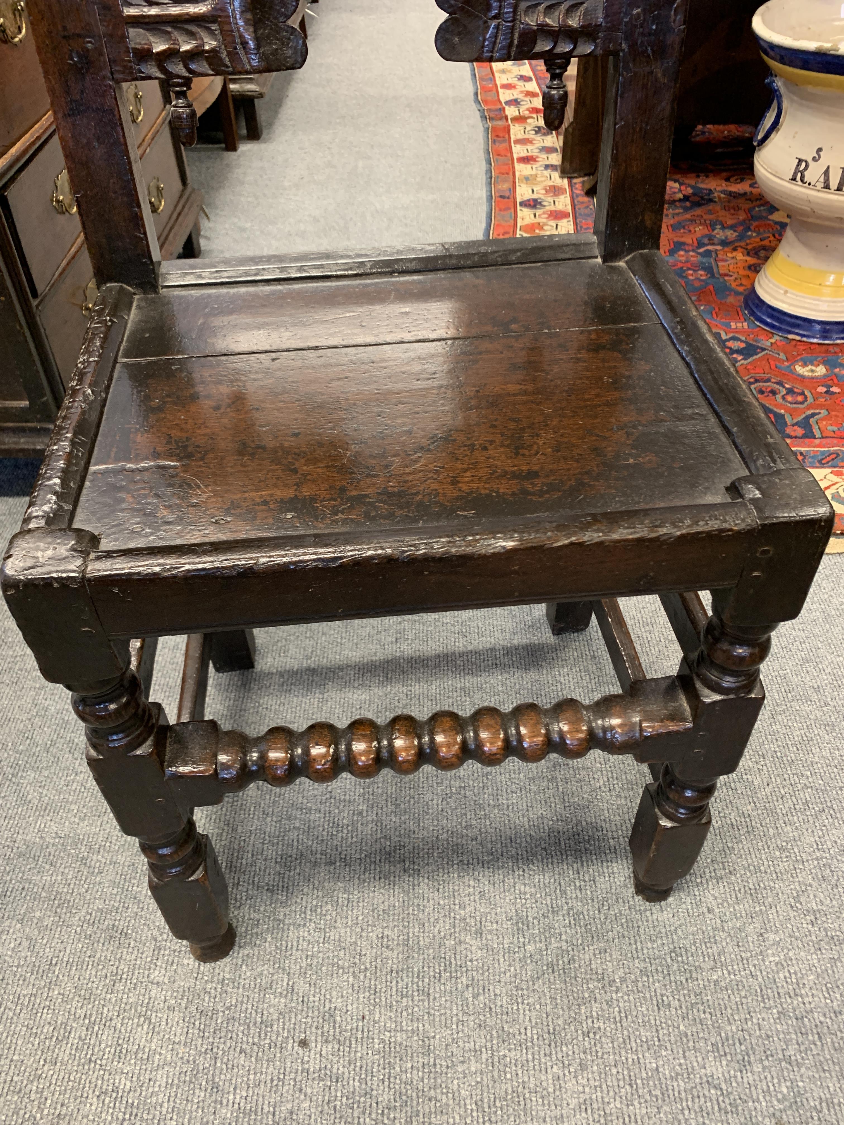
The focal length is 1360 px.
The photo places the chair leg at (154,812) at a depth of 970mm.
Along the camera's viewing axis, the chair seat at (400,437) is 951mm out.
